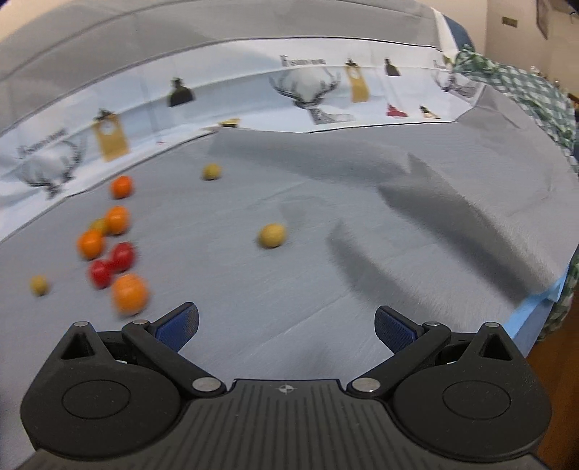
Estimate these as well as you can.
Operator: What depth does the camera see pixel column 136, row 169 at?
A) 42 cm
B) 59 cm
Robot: A
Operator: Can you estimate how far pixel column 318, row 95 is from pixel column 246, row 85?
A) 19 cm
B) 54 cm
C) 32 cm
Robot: A
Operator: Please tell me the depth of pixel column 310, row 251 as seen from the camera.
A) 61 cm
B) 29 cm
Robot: B
